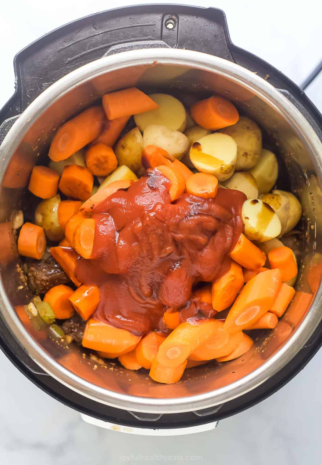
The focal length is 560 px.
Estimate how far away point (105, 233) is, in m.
0.447
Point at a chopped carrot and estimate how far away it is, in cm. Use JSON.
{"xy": [185, 341], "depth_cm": 44.2}
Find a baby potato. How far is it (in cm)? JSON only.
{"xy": [245, 142], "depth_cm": 45.8}
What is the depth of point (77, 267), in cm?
46.2
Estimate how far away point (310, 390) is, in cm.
52.3
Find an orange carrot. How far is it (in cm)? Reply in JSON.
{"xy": [253, 301], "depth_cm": 44.3}
